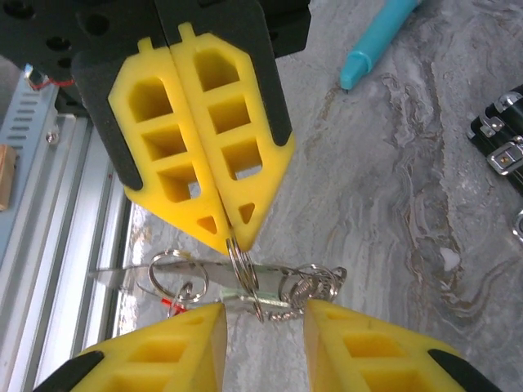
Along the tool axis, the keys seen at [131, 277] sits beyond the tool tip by 14.4 centimeters.
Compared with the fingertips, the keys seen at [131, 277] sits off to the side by 11.1 centimeters to the left.
